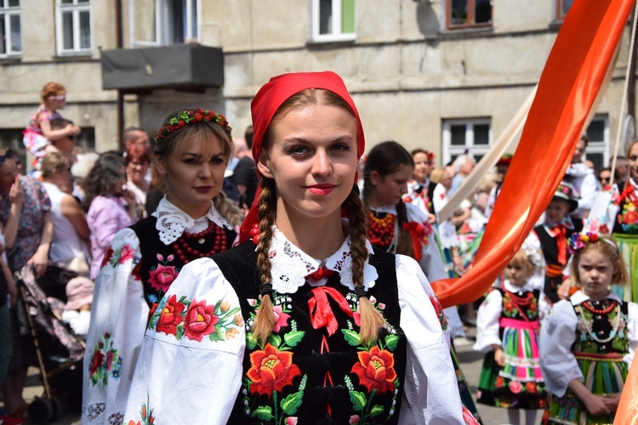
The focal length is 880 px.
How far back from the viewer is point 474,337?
954 cm

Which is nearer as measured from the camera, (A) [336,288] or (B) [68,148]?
(A) [336,288]

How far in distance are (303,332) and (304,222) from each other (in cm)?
32

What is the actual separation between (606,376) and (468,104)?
11.4 metres

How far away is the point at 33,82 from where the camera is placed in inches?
731

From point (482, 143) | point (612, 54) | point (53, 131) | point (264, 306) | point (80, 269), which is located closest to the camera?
point (264, 306)

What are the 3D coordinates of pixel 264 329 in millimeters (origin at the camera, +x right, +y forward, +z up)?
(-141, 2293, -306)

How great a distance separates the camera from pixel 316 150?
7.70 ft

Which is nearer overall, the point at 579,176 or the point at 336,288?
the point at 336,288

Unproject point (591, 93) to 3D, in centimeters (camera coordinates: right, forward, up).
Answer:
(110, 354, 48)

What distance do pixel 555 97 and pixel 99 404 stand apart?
225cm

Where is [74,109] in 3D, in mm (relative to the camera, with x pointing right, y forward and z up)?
(-5129, 18406, 2168)

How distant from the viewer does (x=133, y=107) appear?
59.7 ft

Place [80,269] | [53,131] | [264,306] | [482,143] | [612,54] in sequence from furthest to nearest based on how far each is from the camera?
[482,143], [53,131], [80,269], [612,54], [264,306]

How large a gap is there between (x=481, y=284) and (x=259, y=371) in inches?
54.9

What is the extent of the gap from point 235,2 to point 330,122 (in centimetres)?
1528

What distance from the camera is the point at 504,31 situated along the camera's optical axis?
15.2 m

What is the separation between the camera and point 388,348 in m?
2.38

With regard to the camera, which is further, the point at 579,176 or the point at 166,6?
the point at 166,6

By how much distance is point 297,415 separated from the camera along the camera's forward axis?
2.31m

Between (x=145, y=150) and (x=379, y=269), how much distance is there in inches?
228

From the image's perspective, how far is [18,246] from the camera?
682cm

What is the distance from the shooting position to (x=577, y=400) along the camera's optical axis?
4.77 m
